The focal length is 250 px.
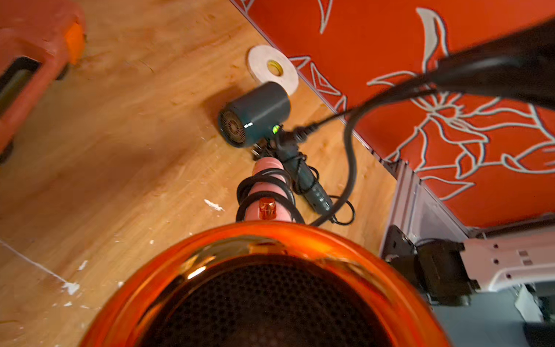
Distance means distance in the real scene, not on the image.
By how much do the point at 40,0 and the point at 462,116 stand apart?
0.753m

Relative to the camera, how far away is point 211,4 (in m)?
0.525

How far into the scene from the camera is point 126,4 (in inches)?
16.01

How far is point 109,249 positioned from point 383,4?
62.1 centimetres

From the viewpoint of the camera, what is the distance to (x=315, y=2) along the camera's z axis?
1.854 ft

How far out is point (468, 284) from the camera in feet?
1.244

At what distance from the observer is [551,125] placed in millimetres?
507

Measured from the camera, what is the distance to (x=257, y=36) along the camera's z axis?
0.568m

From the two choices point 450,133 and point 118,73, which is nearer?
point 118,73

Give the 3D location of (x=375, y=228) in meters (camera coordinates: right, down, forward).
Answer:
(0.200, 0.105, 0.525)

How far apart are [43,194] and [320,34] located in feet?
1.969

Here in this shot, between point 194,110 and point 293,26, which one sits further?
point 293,26

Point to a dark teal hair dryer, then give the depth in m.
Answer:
[256, 115], 0.377 m

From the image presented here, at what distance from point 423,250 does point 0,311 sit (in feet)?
1.766

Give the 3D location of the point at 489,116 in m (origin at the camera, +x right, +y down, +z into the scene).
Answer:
(0.445, -0.113, 0.545)

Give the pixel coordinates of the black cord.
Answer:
[351,154]

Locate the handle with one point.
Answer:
(269,165)

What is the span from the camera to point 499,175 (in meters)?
0.605

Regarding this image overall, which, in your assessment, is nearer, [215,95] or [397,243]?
[215,95]

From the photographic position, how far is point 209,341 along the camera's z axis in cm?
6.8
